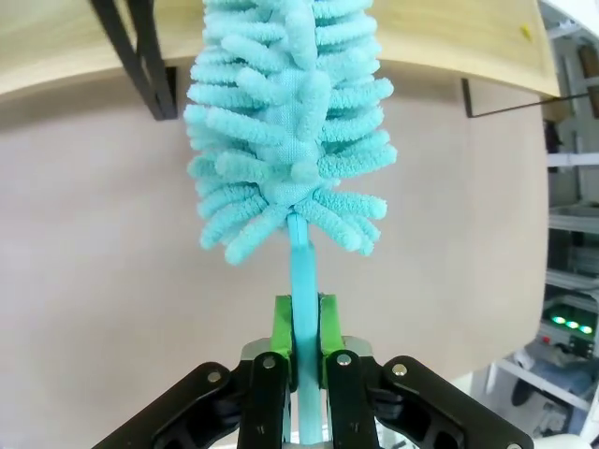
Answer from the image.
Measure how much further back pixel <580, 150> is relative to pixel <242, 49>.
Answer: Estimated 1.748 metres.
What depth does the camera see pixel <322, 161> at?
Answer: About 0.116 metres.
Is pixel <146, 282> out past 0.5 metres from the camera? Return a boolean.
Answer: false
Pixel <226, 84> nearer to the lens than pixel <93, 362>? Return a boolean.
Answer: true
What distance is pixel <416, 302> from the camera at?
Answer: I'd say 0.437 metres.
